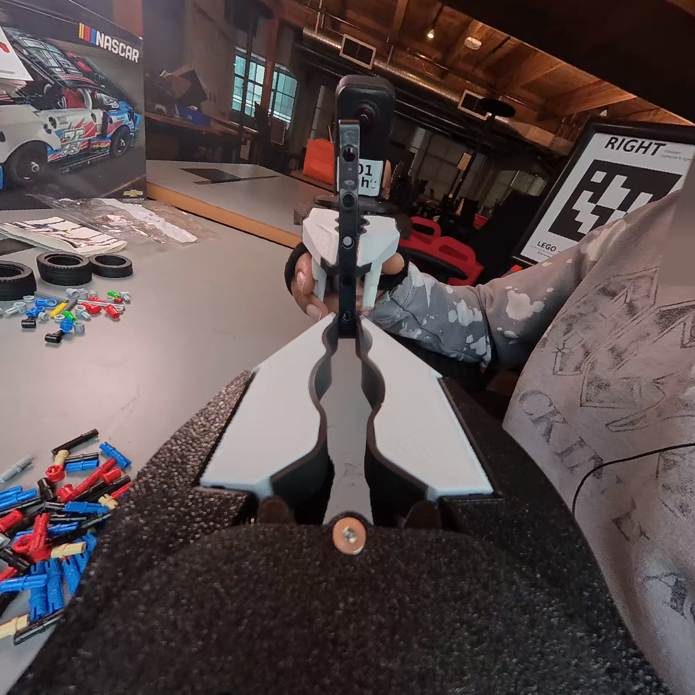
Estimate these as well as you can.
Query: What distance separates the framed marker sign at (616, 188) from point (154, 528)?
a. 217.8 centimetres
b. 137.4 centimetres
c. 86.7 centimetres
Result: c. 86.7 centimetres
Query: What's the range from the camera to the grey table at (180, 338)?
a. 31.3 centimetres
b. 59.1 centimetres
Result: a. 31.3 centimetres
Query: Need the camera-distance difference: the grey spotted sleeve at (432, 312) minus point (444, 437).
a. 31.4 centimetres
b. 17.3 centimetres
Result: a. 31.4 centimetres
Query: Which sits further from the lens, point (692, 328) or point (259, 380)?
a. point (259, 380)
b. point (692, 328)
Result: b. point (692, 328)
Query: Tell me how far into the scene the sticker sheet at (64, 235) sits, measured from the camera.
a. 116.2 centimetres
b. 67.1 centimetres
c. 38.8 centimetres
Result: c. 38.8 centimetres
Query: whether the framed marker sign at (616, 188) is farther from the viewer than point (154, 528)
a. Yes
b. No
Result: a. Yes
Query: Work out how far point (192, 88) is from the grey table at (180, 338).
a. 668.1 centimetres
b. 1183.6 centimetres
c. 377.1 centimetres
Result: c. 377.1 centimetres
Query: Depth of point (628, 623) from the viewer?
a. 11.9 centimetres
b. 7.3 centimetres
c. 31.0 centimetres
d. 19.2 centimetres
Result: d. 19.2 centimetres
